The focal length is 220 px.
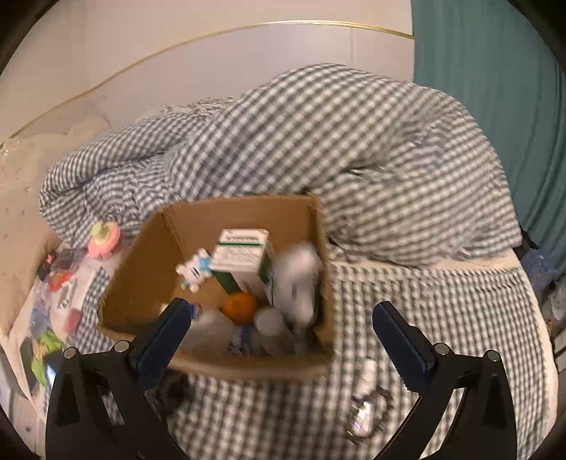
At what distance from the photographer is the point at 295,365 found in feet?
0.517

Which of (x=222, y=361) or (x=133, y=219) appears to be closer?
(x=222, y=361)

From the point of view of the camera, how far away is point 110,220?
44.8 centimetres

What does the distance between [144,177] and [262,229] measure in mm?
278

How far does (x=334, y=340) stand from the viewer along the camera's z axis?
0.161 meters

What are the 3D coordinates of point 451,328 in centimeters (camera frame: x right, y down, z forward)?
(28.7, 15.4, 26.3)

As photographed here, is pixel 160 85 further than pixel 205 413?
Yes

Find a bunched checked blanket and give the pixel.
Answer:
[354,159]

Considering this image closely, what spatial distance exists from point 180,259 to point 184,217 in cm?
10.4

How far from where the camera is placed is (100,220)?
418mm

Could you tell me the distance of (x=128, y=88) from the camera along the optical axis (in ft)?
2.977

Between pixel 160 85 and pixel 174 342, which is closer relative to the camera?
pixel 174 342

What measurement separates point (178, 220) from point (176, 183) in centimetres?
6.5

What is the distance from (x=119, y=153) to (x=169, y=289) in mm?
338

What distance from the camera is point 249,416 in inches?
8.50

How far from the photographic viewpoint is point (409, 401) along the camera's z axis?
199 mm

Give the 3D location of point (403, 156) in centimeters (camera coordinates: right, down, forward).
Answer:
(19.8, -13.3, 30.0)

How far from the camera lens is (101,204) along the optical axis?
416 millimetres
